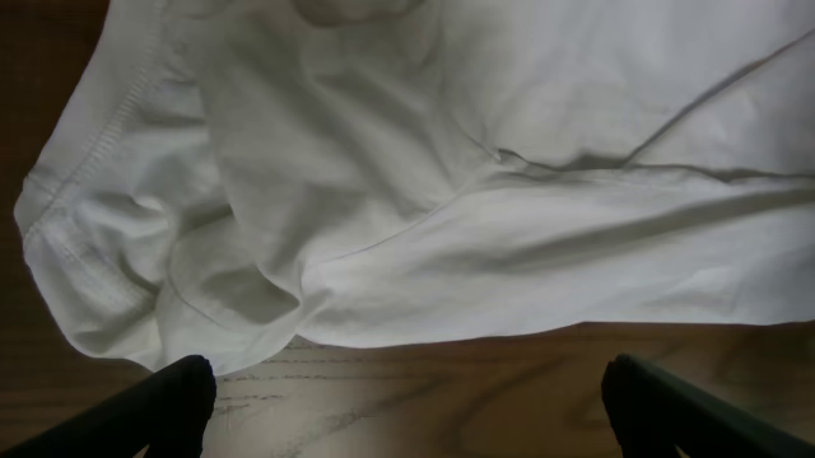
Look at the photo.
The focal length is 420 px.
What's the left/right, up/down, in/out move that gets the jaws onto the white cloth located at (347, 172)? A rough figure will do.
Head 3 centimeters to the left, 1 centimeter up and 12 centimeters forward.

